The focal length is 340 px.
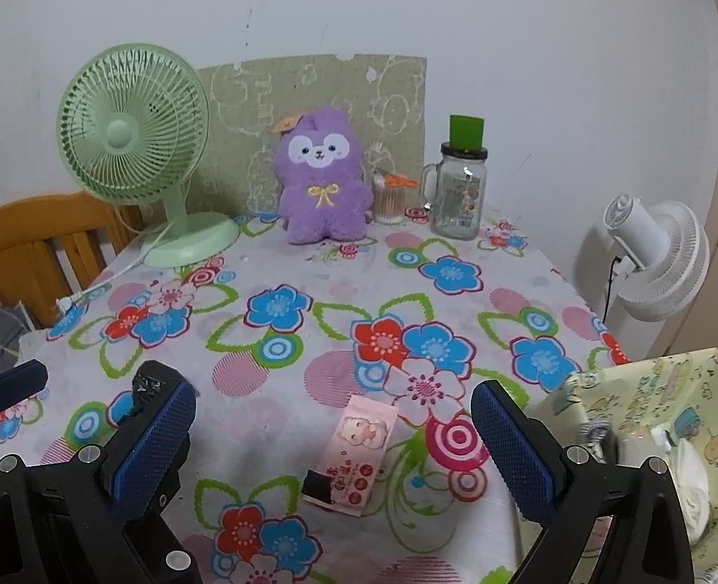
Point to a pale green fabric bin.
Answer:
(676, 433)

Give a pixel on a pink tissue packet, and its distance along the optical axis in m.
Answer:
(363, 453), 0.210 m

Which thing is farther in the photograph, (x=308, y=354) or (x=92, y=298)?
(x=92, y=298)

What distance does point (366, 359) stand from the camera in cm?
29.7

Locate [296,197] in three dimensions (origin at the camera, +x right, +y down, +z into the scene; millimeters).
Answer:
(-88, -134, 458)

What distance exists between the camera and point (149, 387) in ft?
0.712

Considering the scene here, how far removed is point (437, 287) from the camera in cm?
39.0

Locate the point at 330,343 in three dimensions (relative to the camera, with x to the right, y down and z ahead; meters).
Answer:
(-0.027, 0.049, 0.314)

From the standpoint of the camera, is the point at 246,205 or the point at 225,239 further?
the point at 246,205

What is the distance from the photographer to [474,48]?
1.467 ft

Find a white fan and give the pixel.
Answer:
[656,258]

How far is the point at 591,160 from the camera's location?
567mm

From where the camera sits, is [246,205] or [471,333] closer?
[471,333]

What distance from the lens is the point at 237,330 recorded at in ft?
1.068

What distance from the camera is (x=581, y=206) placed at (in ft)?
2.070

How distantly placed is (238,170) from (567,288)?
1.849 ft

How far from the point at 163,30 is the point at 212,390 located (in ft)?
1.901

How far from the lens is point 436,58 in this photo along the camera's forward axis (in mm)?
460

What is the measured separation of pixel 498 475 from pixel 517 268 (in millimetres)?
306

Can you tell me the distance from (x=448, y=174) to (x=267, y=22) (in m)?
0.387
